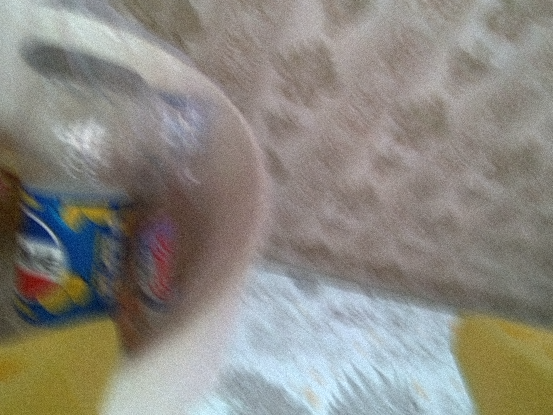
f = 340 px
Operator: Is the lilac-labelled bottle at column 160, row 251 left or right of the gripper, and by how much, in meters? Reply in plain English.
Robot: The TCP must translate sideways to align with the lilac-labelled bottle at column 160, row 251, by 0.085 m to the left.
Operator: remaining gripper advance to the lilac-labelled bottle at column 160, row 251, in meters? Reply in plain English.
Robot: The approach depth from the fingertips to the lilac-labelled bottle at column 160, row 251 is about 0.128 m.
